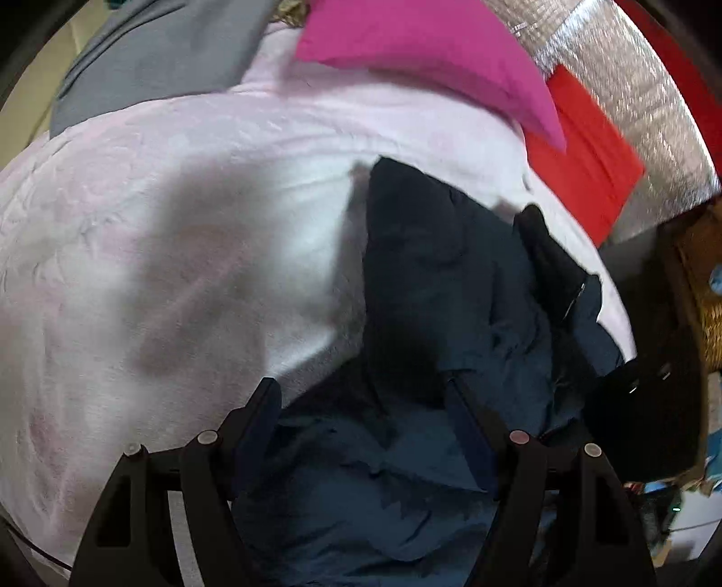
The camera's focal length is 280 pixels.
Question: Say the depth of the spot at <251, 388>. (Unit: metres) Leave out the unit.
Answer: 0.14

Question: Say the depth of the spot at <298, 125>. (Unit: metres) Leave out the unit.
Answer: 0.22

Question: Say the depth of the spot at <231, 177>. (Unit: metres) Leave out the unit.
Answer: 0.17

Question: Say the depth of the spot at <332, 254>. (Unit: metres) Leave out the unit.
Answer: 0.18

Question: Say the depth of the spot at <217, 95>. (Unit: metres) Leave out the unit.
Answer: 0.20

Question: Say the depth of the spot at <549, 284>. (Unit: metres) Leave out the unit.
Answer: 0.24

